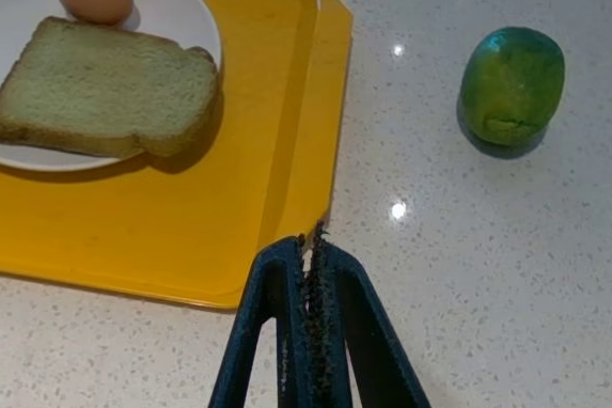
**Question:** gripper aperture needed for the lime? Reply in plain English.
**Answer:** The width of the lime is 0.060 meters.

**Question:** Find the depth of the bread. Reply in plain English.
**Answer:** The z-distance from the camera to the bread is 0.430 meters.

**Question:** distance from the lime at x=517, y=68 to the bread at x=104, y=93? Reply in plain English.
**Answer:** The distance from the lime at x=517, y=68 to the bread at x=104, y=93 is 0.256 meters.

